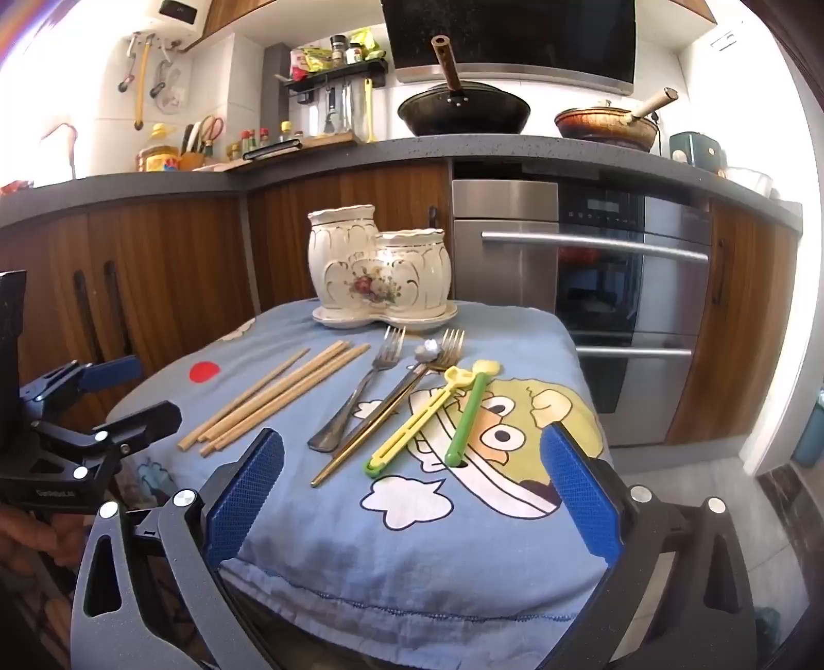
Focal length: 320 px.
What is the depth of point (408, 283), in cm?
33.7
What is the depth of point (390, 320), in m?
0.360
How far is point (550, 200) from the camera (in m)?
0.504
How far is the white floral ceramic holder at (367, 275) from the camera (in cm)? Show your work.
Real size: about 16.5 cm
Edges: (309, 268), (449, 260)
Size in pixels = sqrt((449 - 309)^2 + (268 - 260)^2) = 140 px
Depth = focal length * real size / size in pixels = 320 * 16.5 / 140 = 37.7 cm
